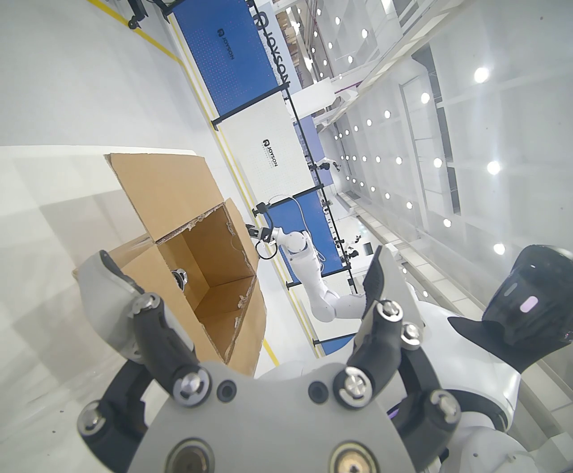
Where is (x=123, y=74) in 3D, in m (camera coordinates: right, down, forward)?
(-1.158, -1.281, 1.548)

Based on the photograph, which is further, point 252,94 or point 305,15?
point 305,15

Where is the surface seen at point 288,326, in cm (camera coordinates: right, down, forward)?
(21.8, 128.5, 320.2)

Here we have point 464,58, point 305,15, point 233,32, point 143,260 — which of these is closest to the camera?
point 143,260

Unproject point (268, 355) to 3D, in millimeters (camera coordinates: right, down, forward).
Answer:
(-57, 1279, 2356)

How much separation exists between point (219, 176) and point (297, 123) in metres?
1.32

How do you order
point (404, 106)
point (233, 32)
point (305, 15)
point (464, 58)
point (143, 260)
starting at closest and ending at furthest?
point (143, 260) → point (233, 32) → point (464, 58) → point (404, 106) → point (305, 15)

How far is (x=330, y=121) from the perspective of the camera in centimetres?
724.4

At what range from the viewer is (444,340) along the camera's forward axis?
1.409 ft

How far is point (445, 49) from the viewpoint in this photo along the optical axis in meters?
3.87

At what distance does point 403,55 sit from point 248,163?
4.54 meters

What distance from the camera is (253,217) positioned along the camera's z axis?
11.183ft

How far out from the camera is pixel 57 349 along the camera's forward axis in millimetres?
256

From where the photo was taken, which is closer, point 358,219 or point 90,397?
point 90,397

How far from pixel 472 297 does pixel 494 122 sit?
375.3cm

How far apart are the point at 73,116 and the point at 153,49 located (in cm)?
169.0

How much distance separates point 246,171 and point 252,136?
1.631 ft

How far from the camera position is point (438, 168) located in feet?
16.40

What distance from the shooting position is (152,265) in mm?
266

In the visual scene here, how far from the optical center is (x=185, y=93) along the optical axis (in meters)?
2.50

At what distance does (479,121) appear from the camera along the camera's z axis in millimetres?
3795

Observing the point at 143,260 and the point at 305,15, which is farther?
the point at 305,15

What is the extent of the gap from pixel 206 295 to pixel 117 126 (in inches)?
56.81
